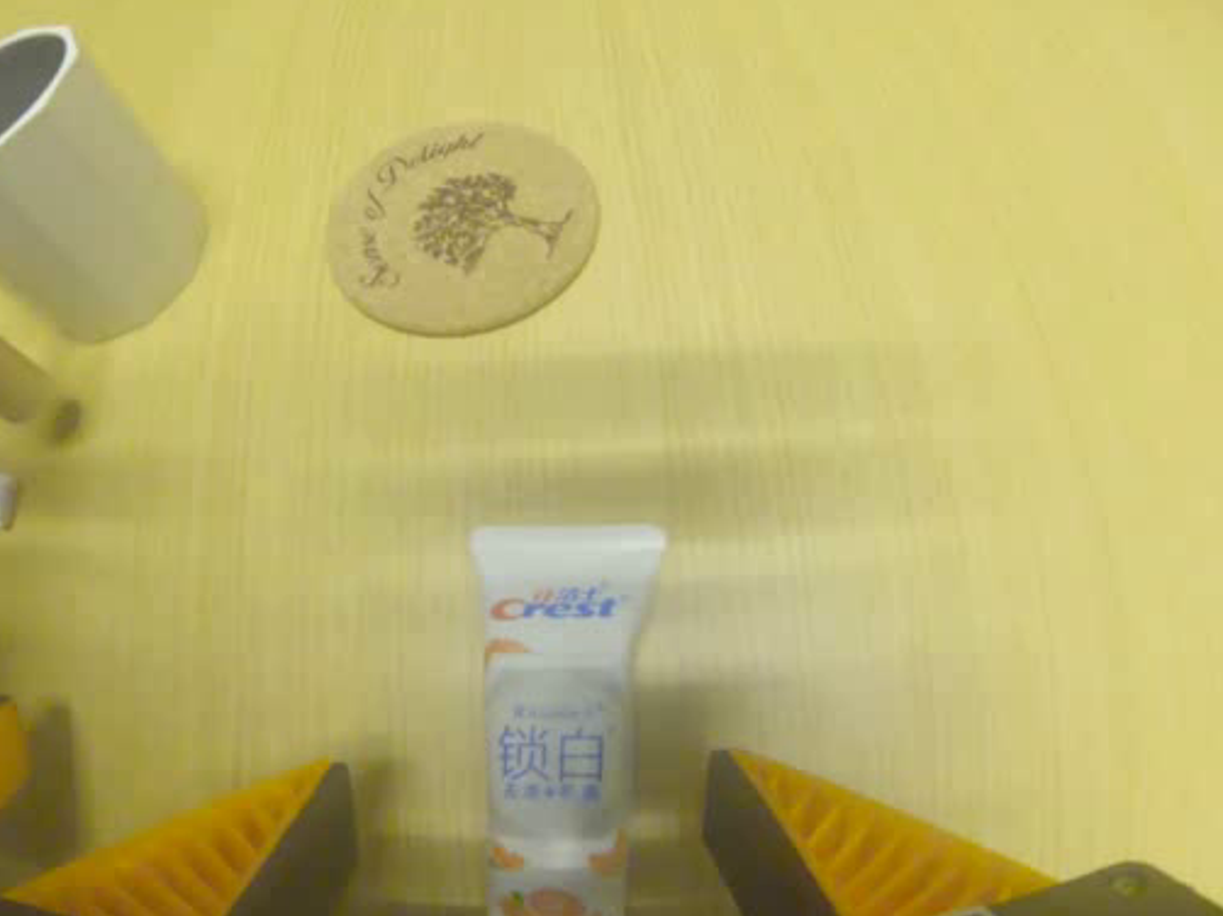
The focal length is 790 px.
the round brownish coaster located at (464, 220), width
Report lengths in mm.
92 millimeters.
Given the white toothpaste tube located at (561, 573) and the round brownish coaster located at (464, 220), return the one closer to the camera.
The white toothpaste tube.
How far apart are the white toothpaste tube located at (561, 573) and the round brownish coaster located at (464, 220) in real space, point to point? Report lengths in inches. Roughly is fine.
5 inches.
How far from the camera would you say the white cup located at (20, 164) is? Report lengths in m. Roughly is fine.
0.17 meters.
